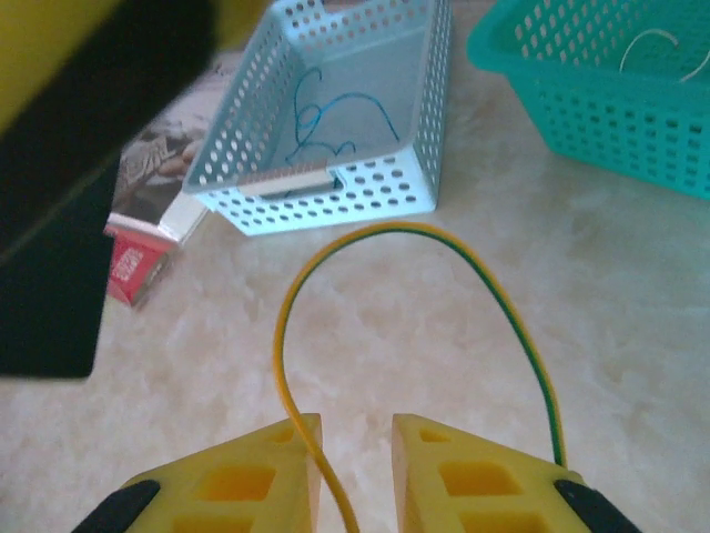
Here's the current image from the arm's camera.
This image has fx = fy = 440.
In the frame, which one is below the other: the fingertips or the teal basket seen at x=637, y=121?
the fingertips
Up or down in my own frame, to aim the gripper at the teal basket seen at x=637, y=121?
up
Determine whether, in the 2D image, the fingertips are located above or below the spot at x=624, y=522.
above
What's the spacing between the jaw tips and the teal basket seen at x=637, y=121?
23.7 centimetres
